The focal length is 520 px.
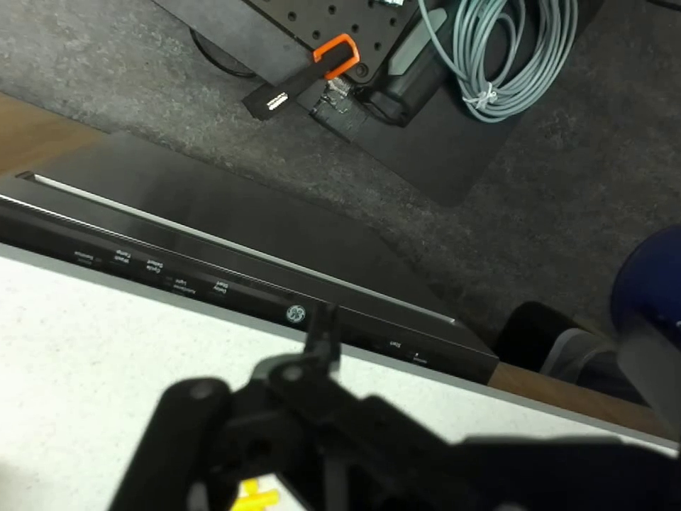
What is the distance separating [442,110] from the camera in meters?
0.510

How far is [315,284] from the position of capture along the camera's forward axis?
24.76 inches

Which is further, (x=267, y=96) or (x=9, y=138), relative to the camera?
(x=9, y=138)

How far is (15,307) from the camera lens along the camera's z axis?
45.4 centimetres

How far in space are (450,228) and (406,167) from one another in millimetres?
987

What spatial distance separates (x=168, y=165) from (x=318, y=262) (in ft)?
1.307

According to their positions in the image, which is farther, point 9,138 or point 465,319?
point 465,319

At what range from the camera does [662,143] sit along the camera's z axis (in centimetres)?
152.5

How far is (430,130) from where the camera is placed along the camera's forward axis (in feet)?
1.695

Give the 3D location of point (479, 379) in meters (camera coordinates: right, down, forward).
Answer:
(0.177, 0.158, 0.652)

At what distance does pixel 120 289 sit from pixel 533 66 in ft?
1.436

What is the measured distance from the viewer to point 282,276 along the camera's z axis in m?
0.607

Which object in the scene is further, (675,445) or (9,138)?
(9,138)

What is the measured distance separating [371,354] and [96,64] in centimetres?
101.3

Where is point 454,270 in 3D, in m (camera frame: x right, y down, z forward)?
(0.340, 0.046, 1.532)

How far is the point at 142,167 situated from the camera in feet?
2.824

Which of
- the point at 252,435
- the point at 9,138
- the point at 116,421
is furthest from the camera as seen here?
the point at 9,138

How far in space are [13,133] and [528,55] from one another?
76.8 cm

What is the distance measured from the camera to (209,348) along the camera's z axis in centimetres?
50.2

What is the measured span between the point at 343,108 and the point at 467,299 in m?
1.182

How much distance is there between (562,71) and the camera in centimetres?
138.7

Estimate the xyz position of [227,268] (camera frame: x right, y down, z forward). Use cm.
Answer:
(-11.8, 1.4, 55.4)

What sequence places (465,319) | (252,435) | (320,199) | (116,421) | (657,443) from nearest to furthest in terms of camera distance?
(252,435)
(116,421)
(657,443)
(320,199)
(465,319)
